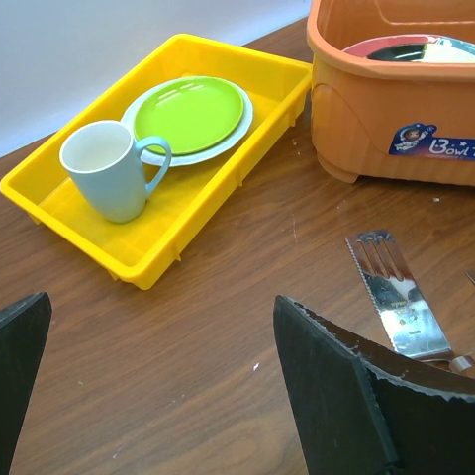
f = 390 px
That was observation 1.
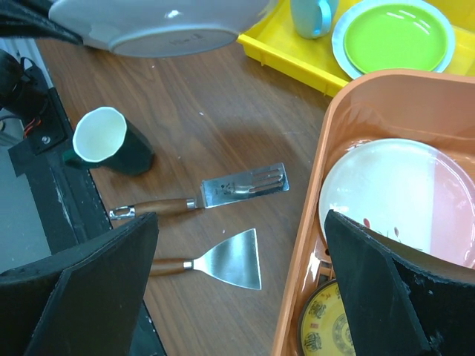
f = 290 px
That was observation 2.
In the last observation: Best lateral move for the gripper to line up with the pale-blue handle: right.
